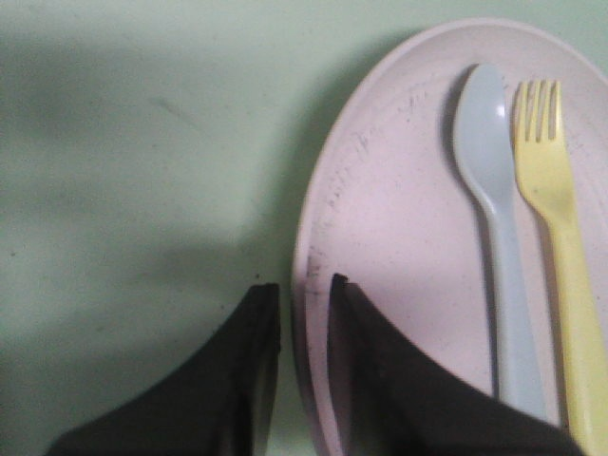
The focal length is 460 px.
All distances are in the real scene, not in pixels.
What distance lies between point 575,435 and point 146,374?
6.54 inches

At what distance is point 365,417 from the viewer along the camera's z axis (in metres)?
0.08

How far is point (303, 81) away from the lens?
155mm

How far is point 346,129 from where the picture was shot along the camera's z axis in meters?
0.14

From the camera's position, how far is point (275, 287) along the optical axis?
0.379ft

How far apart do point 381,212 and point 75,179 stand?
94 mm

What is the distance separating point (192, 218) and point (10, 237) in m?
0.04

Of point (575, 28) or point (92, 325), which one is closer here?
point (92, 325)

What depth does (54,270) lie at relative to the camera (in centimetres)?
11.3

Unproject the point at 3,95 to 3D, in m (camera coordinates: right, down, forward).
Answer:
(-0.072, -0.027, 0.113)

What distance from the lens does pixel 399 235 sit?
161 mm

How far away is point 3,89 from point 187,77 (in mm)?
46

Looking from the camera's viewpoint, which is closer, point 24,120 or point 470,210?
point 24,120

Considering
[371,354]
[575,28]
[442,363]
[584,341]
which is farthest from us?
[575,28]

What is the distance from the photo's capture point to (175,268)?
0.416ft

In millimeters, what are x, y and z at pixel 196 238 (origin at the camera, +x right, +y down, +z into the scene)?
(-30, 9, 131)

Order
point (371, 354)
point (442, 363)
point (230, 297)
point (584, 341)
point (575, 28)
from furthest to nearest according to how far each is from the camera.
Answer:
point (575, 28) > point (584, 341) > point (442, 363) > point (230, 297) > point (371, 354)

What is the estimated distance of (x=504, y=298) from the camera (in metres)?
0.17

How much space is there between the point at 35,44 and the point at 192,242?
2.50 inches

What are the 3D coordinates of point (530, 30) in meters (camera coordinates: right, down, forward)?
(0.086, -0.067, 0.179)

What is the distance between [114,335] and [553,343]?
0.17m

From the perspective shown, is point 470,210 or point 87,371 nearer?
point 87,371

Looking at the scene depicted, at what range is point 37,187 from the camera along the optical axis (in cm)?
11.4
